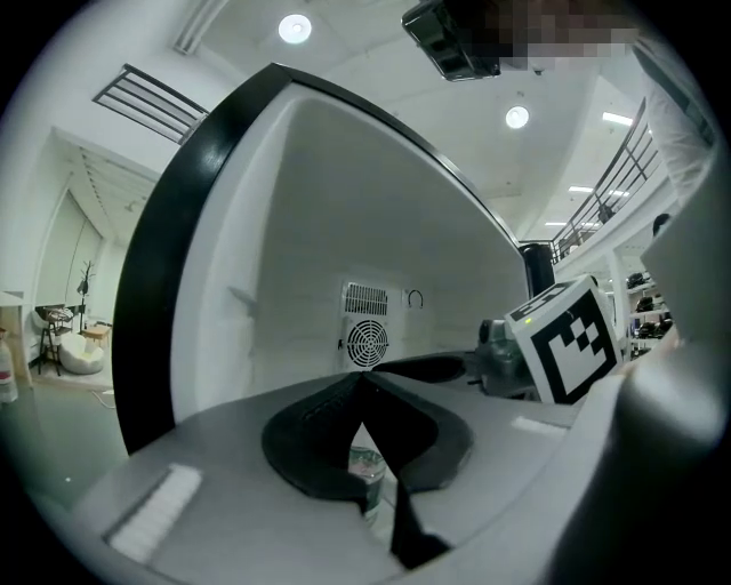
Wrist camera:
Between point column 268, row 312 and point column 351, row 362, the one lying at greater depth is point column 351, row 362.
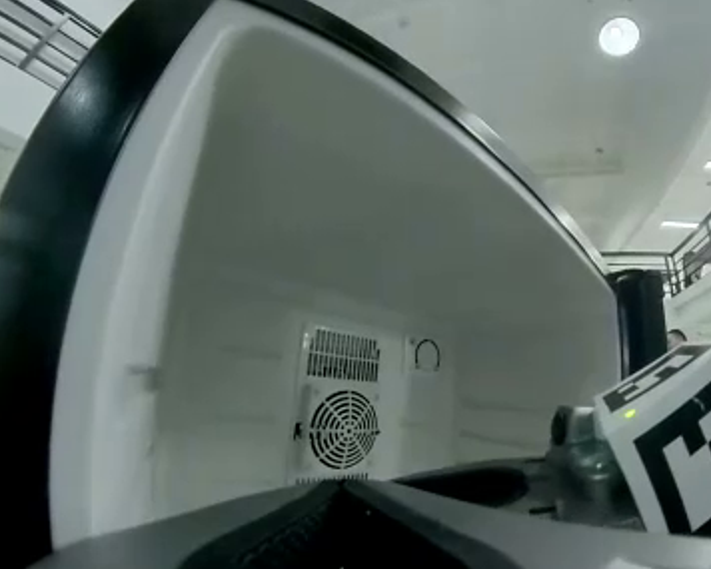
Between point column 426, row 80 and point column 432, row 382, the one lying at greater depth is point column 432, row 382.
